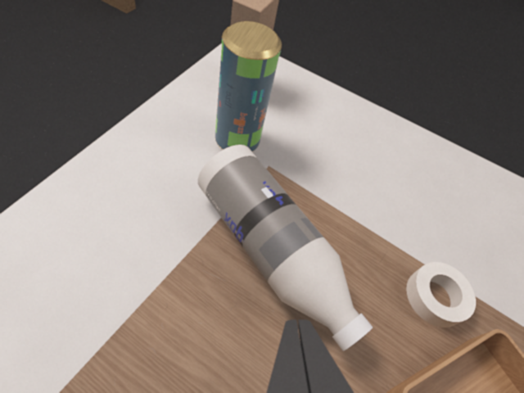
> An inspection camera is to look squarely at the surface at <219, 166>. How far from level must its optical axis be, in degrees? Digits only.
58
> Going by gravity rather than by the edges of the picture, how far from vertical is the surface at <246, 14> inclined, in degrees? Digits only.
0
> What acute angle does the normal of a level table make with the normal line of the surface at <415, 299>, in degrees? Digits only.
90
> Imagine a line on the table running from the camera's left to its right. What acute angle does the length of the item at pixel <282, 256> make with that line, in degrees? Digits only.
54
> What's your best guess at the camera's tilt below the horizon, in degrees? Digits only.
54
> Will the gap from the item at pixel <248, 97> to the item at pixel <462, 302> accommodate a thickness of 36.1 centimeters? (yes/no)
no
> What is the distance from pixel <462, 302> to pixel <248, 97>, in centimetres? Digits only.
27.4
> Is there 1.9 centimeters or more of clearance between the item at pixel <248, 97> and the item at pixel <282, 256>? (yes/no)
yes
